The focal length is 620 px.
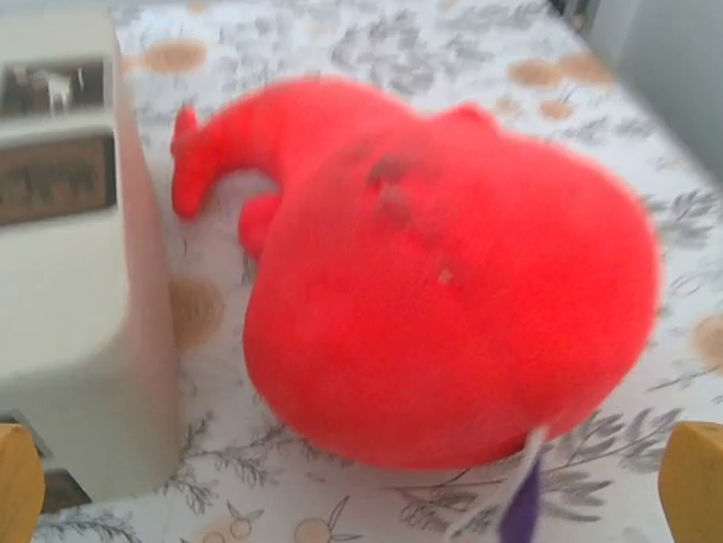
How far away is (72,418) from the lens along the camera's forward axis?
158 mm

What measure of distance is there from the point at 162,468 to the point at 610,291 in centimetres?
14.4

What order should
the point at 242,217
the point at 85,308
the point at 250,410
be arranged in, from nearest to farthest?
the point at 85,308 < the point at 250,410 < the point at 242,217

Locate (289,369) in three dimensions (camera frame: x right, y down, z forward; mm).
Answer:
(-20, 27, 175)

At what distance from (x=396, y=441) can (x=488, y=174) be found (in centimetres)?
7.4

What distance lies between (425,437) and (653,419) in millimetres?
109

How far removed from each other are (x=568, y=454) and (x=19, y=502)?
0.177 meters

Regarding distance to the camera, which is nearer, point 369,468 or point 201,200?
point 369,468

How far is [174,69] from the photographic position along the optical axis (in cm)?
36.8

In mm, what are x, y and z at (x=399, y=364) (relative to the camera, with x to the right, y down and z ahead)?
(9, 23, 155)

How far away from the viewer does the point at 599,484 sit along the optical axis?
21.1cm

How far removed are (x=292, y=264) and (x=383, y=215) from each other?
0.031 m

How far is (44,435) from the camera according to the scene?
16.1 centimetres

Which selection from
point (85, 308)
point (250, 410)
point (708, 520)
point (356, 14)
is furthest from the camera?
point (356, 14)

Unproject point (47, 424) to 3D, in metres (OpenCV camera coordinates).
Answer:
(-0.080, 0.039, 0.157)

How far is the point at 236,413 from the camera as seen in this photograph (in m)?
0.223

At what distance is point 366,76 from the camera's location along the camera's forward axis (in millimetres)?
368

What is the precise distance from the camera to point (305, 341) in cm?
16.8

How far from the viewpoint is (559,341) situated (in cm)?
15.3

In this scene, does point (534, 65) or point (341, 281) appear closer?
point (341, 281)

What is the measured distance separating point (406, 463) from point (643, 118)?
0.876 feet

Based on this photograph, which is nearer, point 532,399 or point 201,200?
point 532,399

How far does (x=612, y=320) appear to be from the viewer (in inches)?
6.27
